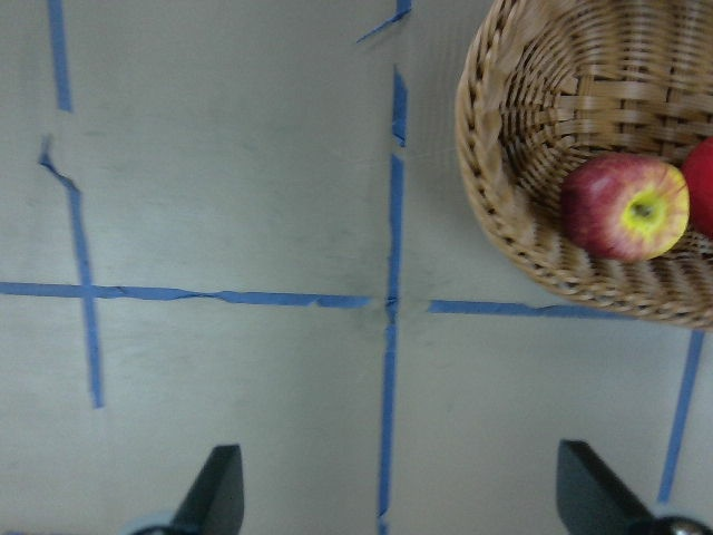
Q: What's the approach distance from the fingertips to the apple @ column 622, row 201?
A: 6 in
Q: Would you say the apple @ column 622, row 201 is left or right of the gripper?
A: Right
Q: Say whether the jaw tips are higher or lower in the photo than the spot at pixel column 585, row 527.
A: Higher
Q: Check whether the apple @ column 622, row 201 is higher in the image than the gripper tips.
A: Yes
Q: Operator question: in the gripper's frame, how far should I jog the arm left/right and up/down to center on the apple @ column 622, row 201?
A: 6 in right, 3 in up
